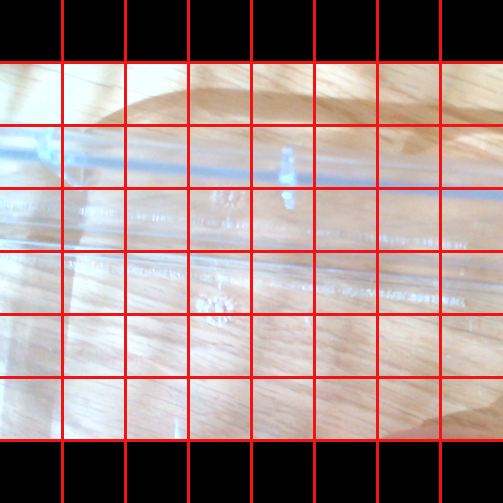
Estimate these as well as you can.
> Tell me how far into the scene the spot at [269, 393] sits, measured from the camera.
approx. 27.7 centimeters
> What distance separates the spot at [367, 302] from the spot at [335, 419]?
approx. 4.8 centimeters
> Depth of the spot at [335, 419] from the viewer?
approx. 27.4 centimeters
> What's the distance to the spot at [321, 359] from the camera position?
approx. 27.5 centimeters
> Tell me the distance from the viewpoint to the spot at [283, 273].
approx. 27.8 centimeters
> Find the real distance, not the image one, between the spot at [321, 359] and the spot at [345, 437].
approx. 3.2 centimeters
